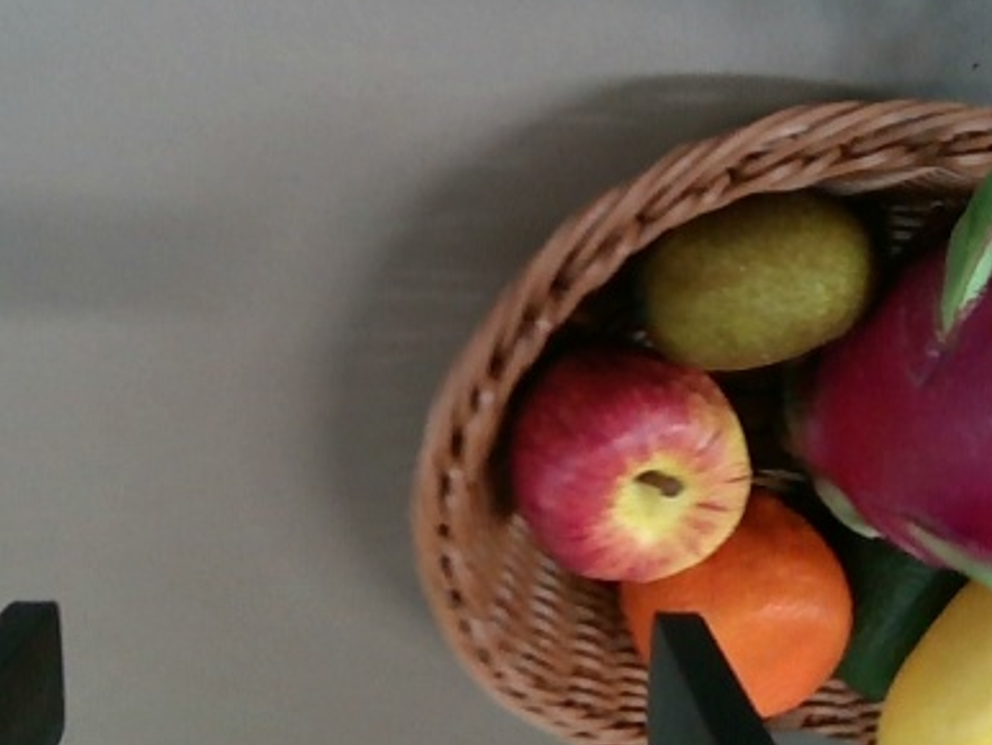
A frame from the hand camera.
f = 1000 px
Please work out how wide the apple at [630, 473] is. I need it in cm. ~6.9 cm
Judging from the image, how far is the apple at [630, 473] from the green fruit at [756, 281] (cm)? ~6.4 cm
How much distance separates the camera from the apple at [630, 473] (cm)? ~28.2 cm
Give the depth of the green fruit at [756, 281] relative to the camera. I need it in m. ~0.265 m
